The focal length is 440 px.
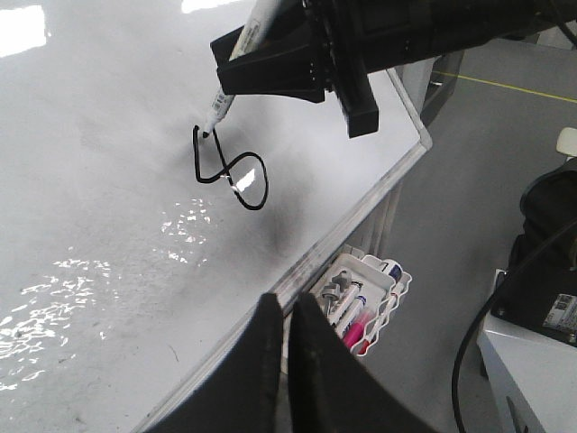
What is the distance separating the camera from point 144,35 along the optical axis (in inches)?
13.51

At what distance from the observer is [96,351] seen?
25.7 centimetres

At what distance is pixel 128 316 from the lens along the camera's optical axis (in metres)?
0.28

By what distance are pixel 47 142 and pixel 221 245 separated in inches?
5.41

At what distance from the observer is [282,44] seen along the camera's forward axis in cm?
29.1

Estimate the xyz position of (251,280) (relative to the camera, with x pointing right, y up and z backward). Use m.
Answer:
(-0.030, -0.066, -0.355)

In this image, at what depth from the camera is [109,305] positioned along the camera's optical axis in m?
0.27

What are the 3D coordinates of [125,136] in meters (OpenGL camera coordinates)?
(-0.113, 0.043, -0.308)

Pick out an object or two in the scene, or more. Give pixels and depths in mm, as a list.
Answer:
- big whiteboard (108,298): 271 mm

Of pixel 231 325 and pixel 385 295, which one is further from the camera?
pixel 385 295

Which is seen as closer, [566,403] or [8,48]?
[8,48]

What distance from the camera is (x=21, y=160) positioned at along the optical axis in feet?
0.84

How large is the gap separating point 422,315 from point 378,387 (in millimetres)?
1640

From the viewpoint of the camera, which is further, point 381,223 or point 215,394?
point 381,223

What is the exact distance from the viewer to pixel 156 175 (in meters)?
0.32

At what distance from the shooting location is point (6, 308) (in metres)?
0.23

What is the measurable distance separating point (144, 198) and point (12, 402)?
5.38 inches
